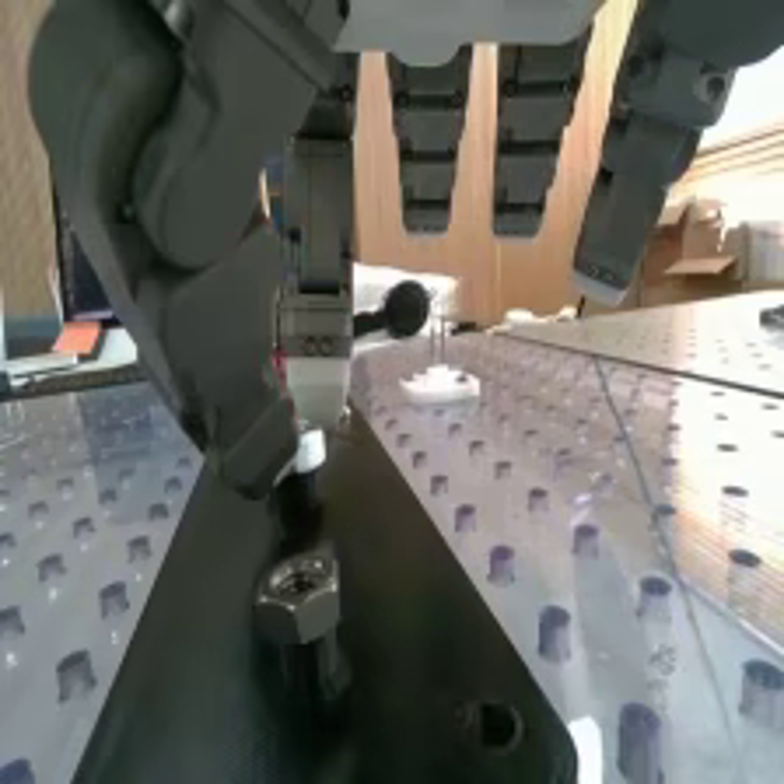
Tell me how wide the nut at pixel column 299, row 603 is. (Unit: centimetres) 1.3 centimetres
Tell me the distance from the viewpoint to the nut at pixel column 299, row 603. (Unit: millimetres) 73 millimetres
